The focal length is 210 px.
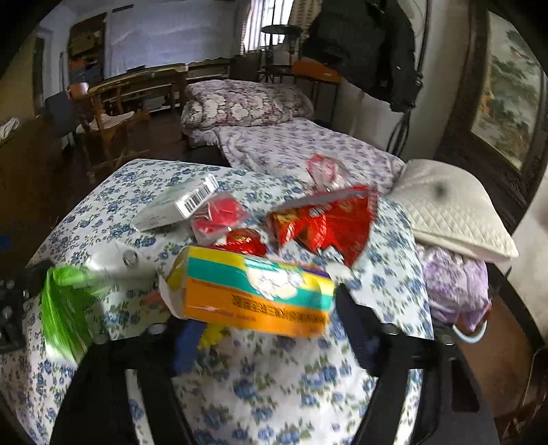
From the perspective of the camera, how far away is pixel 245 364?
0.408 feet

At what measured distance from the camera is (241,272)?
88 mm

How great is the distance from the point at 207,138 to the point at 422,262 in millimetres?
1093

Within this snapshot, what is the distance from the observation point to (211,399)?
102mm

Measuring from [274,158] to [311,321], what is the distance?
66.3 centimetres

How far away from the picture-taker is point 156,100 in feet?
7.659

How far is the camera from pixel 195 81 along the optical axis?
7.997ft

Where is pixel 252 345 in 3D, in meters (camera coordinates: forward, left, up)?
(0.135, 0.016, -0.080)

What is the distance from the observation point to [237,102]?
1.002 m

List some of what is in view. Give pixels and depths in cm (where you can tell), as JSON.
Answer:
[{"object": "framed painting", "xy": [507, 99]}, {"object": "quilted pillow", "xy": [456, 209], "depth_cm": 34.1}, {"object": "dark coat", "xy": [370, 45]}]

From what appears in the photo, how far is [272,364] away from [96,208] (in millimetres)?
296

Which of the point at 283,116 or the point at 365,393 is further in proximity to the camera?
the point at 283,116

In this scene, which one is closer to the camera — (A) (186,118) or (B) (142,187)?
(B) (142,187)

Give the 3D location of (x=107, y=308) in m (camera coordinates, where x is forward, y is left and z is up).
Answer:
(0.133, 0.147, -0.065)

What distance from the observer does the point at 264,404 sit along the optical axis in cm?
10.4

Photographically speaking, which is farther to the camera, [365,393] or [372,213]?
[372,213]

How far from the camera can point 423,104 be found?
81.8 cm

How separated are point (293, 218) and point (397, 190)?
55.6 cm
